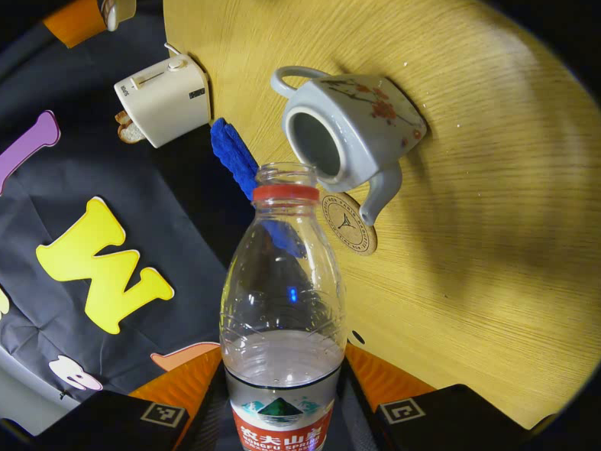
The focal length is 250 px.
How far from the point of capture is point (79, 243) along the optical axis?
43.9cm

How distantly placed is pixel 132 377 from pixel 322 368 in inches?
35.37

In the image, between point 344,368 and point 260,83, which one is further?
point 260,83

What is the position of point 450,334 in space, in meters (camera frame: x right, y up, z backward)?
(0.186, -0.142, -0.226)

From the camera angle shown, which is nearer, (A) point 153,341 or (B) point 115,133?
(B) point 115,133

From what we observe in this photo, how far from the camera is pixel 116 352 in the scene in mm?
508

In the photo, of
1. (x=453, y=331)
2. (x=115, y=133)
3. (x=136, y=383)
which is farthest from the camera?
(x=136, y=383)

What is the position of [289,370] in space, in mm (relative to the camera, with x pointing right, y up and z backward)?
(-4, -64, -79)

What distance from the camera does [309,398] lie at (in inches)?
3.09

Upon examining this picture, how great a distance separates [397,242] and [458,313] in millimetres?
111

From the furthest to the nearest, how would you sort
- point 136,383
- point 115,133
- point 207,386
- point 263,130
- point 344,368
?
1. point 136,383
2. point 115,133
3. point 263,130
4. point 344,368
5. point 207,386

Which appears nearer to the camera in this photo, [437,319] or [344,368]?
[344,368]

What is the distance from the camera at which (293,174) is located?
0.327 ft

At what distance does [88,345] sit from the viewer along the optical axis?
0.467 metres

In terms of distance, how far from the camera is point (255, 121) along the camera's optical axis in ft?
1.139

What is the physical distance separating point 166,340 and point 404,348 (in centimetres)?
63.5

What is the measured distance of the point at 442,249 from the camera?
184 mm

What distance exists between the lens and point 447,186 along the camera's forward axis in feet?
0.478

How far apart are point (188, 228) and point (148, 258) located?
0.455 feet

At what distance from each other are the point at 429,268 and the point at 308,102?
201mm

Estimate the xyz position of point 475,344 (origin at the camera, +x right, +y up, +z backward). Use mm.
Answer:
(198, -140, -187)

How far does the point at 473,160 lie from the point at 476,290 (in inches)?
5.03

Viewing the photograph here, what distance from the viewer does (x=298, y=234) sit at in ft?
0.315
